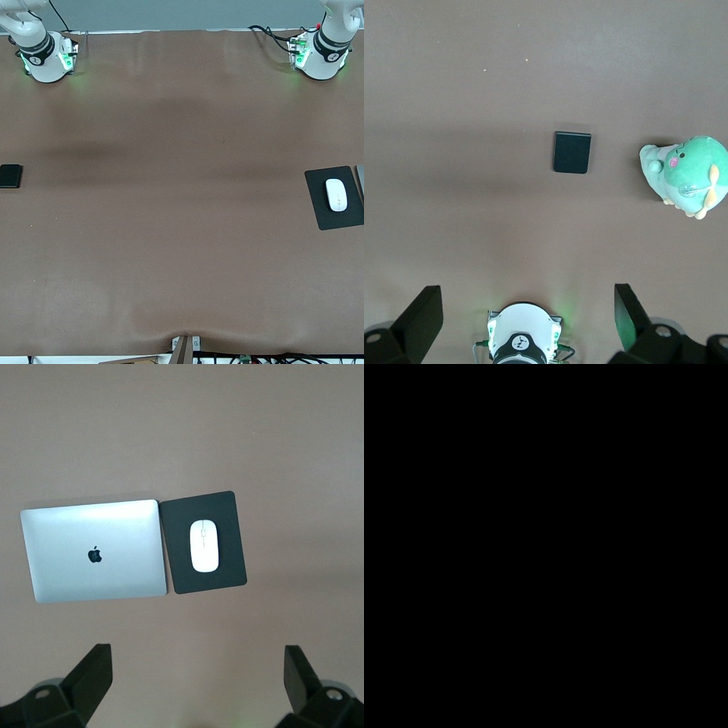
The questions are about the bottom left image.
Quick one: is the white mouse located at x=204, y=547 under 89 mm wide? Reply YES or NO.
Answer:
YES
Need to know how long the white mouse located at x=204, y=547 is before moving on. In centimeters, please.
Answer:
I'd say 11.1 cm.
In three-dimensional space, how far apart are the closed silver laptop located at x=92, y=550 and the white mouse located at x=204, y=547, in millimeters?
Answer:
Around 249 mm.
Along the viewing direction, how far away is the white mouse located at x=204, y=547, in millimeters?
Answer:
Its depth is about 625 mm.
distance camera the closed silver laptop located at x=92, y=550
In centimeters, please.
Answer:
64.5 cm or so.
